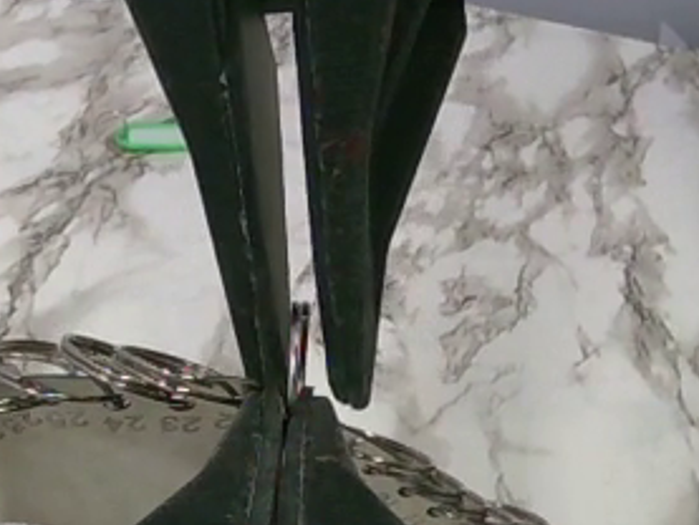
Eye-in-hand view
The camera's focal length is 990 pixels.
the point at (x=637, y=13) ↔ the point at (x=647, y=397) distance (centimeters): 36.9
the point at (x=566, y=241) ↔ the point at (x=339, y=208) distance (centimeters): 38.5
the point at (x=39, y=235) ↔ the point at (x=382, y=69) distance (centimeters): 38.6
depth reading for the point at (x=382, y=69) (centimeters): 13.4
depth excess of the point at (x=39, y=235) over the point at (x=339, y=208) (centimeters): 34.7
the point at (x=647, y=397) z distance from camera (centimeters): 43.3
